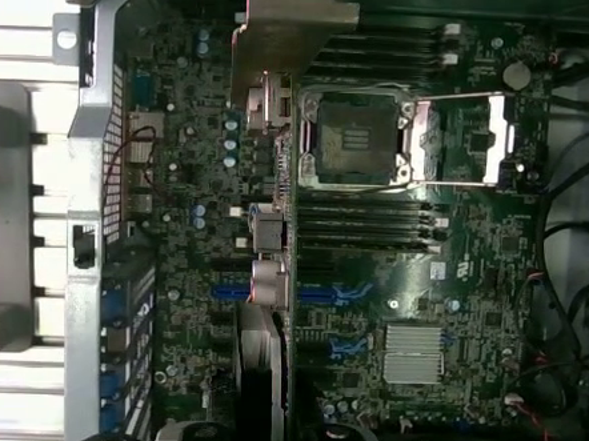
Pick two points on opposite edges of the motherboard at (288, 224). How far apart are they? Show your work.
Physical size ≈ 29.3 cm
Edges: (137, 224), (532, 224)
Apparent size = 532 - 137 = 395 px
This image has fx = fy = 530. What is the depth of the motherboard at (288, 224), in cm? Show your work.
Distance from the camera = focal length * physical size / apparent size = 530 * 29.3 / 395 = 39.3 cm
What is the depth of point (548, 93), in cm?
38.3
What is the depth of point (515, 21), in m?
0.38
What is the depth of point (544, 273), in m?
0.38
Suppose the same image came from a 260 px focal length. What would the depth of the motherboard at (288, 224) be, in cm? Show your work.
Distance from the camera = focal length * physical size / apparent size = 260 * 29.3 / 395 = 19.3 cm
